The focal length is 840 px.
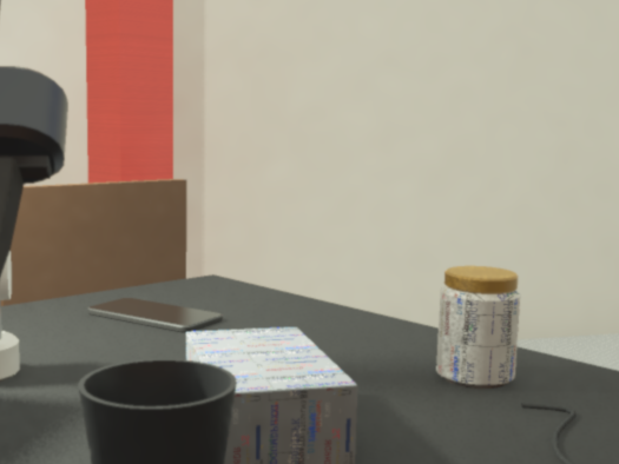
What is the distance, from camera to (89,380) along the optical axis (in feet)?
1.582

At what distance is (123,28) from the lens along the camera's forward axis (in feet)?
8.883

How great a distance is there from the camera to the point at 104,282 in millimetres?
1263

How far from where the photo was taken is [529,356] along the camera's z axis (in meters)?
0.903

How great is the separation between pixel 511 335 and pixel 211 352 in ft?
0.961

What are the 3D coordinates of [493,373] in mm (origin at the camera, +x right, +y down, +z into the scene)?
(171, 132, 782)

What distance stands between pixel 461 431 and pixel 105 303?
0.542m

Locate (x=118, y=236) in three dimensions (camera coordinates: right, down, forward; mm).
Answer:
(-291, 6, 1272)

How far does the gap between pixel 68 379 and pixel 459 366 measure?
14.42 inches

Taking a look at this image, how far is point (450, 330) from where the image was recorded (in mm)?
790

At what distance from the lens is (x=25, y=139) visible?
1.233ft

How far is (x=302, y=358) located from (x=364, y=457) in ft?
0.294

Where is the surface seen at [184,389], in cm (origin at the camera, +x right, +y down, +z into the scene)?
(-7.8, 9.8, 51.8)

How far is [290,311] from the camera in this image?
1.076 m

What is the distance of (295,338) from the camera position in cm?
71.3

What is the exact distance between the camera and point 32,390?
0.747 metres
